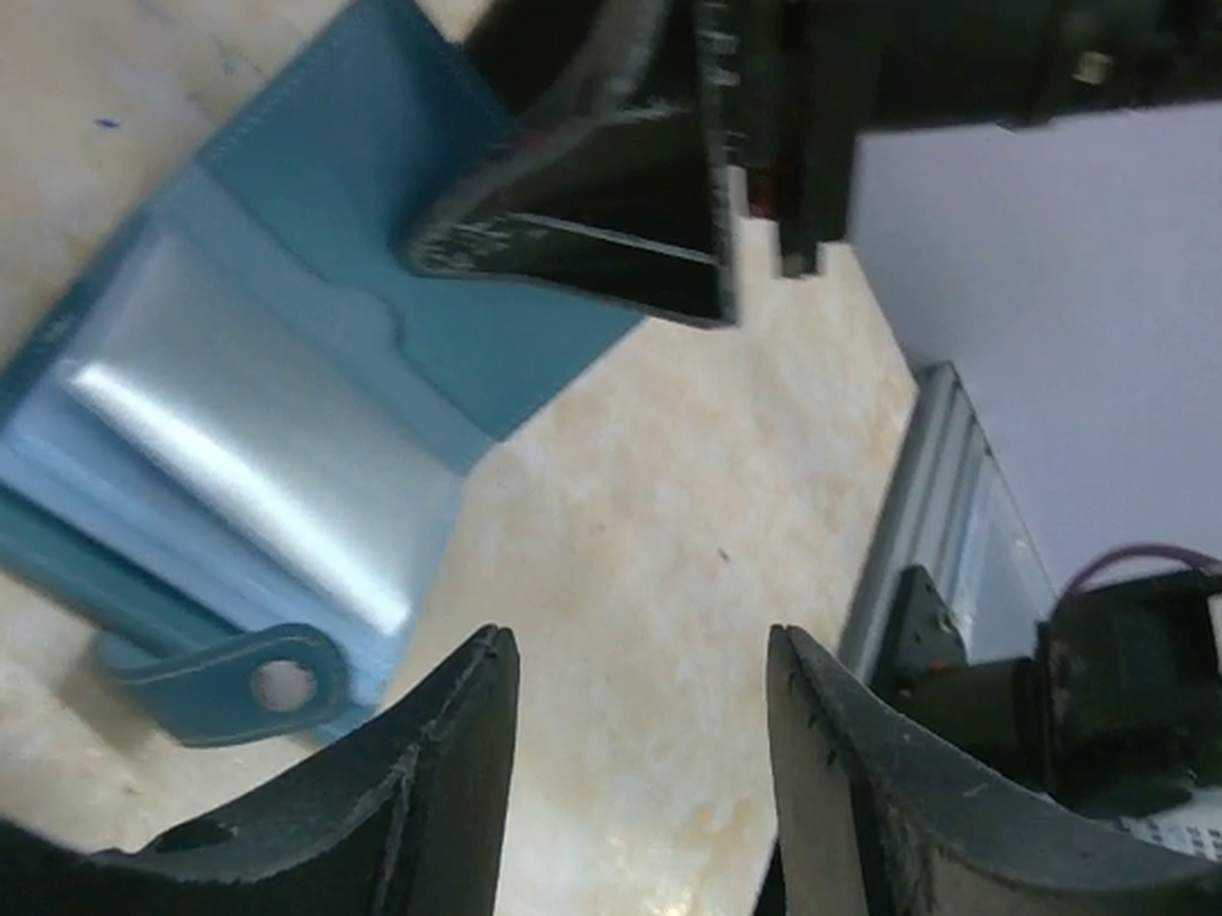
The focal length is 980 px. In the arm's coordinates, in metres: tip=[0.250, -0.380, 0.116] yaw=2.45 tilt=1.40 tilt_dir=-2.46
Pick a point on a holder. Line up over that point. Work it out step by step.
Holder: at (232, 410)
Where the gripper would land: (270, 746)
Error right in the picture ≈ -0.032 m
Error up in the picture ≈ 0.062 m
Picture right, in the arm's axes = (cos(yaw), sin(yaw)) = (cos(2.45), sin(2.45)) = (-0.770, 0.638)
Picture up, in the arm's axes = (-sin(yaw), cos(yaw)) = (-0.638, -0.770)
Move = error right · picture right + error up · picture up = -0.032 · (-0.770, 0.638) + 0.062 · (-0.638, -0.770) = (-0.015, -0.068) m
Target = tip + move = (0.250, -0.380) + (-0.015, -0.068) = (0.235, -0.448) m
Distance to move = √((-0.015)² + (-0.068)²) = 0.070 m
Lined up before moving (within 0.02 m)? 0.070 ≥ 0.02, so no
